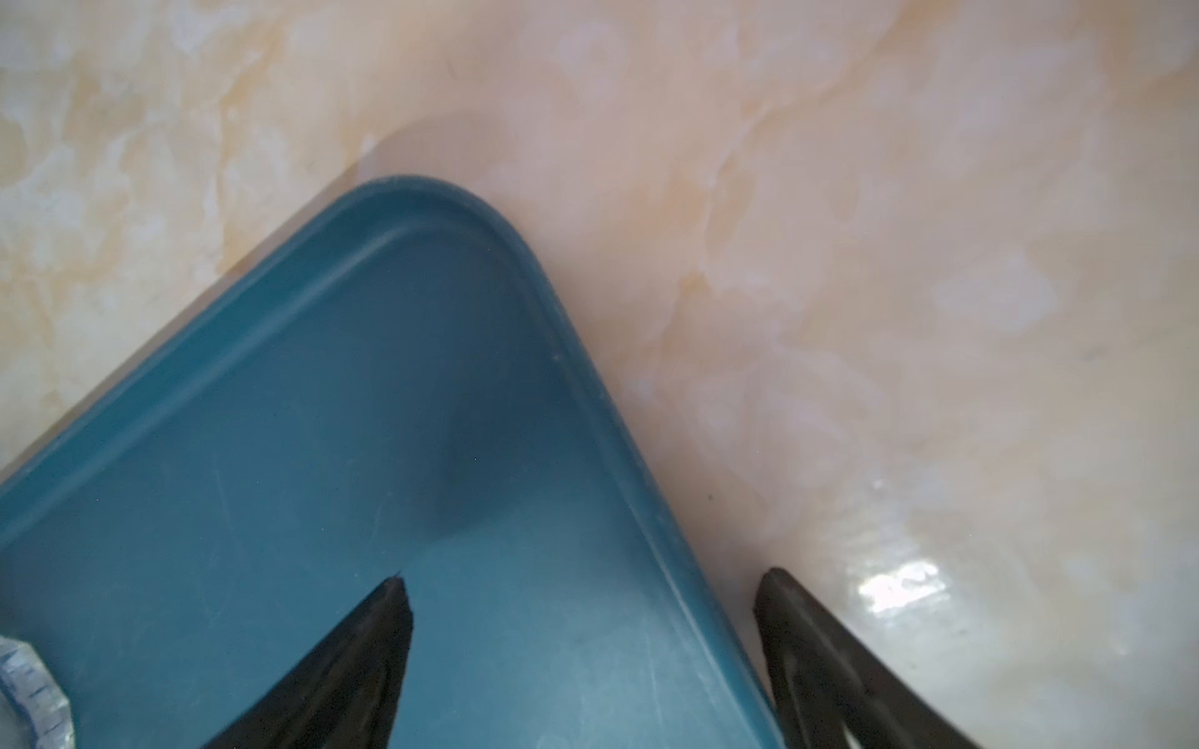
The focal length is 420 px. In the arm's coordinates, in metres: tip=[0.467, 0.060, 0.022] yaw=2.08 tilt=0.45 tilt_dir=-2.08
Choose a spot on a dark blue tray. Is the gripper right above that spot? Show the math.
Dark blue tray: pixel (372, 422)
Where the gripper would land: (592, 588)
Offset right in the picture ≈ -0.059 m
Offset up in the picture ≈ 0.034 m
Picture right, in the arm's axes = (cos(yaw), sin(yaw)) = (cos(2.08), sin(2.08)) = (-0.487, 0.873)
Picture up, in the arm's axes = (-sin(yaw), cos(yaw)) = (-0.873, -0.487)
Move = offset right × picture right + offset up × picture up = -0.059 × (-0.487, 0.873) + 0.034 × (-0.873, -0.487) = (-0.001, -0.068) m
Goal = tip + move = (0.467, 0.060) + (-0.001, -0.068) = (0.466, -0.008) m
Length of the move = √((-0.001)² + (-0.068)²) = 0.068 m
Lined up (within 0.02 m)? 0.068 ≥ 0.02, so no
